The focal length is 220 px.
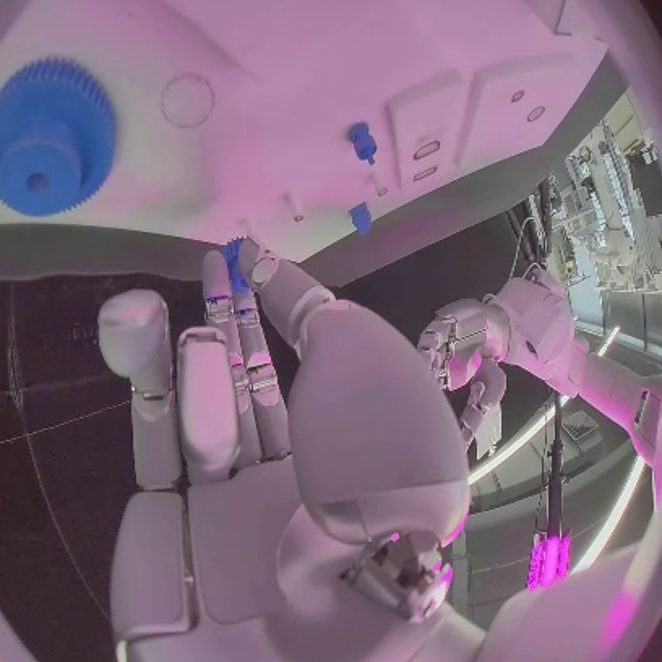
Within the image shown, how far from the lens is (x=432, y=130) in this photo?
12.8 cm

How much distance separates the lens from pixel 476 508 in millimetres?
2190

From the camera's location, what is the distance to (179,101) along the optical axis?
0.183 ft

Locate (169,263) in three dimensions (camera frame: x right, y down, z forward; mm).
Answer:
(-152, -52, 168)

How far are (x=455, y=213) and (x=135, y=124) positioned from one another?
47.8cm

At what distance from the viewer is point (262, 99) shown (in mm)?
76

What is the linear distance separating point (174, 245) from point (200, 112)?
0.112m

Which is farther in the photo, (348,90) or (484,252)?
(484,252)

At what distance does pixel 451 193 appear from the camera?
27.4 centimetres

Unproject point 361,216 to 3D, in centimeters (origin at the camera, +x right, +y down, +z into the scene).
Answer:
(3.4, -9.7, 22.2)

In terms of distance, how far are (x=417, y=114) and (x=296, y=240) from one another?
6.94 inches

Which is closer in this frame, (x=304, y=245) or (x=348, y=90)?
(x=348, y=90)

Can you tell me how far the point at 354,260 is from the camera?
1.553 ft

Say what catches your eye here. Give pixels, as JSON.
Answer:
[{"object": "blue gear", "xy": [47, 135]}]

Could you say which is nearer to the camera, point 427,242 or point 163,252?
point 163,252

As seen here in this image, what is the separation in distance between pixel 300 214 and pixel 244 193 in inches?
1.85

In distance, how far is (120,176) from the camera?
6.6cm

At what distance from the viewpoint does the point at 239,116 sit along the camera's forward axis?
7.9 centimetres
